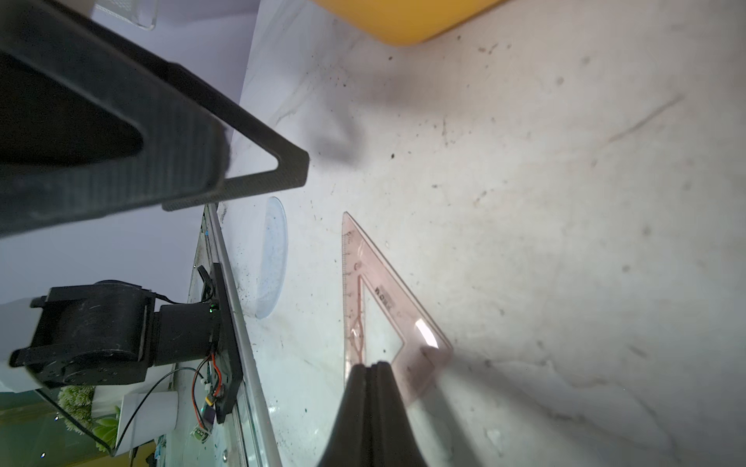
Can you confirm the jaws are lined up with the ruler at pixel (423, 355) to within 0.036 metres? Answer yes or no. yes
